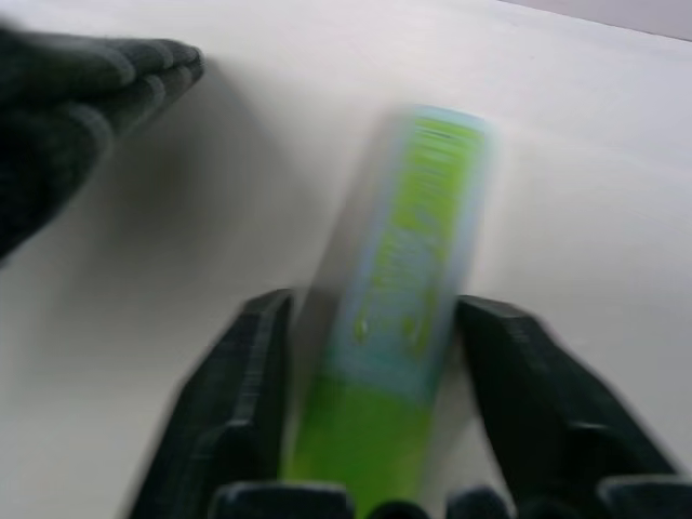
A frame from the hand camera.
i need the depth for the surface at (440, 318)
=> Close to 9.7 centimetres.
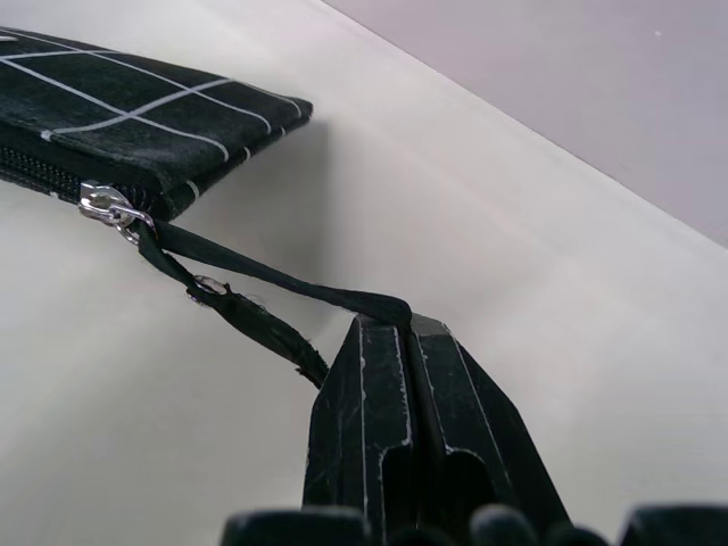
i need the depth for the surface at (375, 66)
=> Close to 26.8 centimetres.
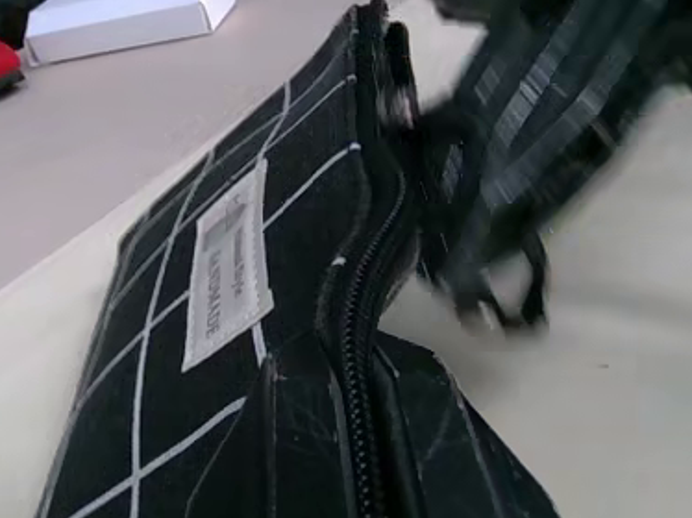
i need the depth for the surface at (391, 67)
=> Close to 18.1 centimetres.
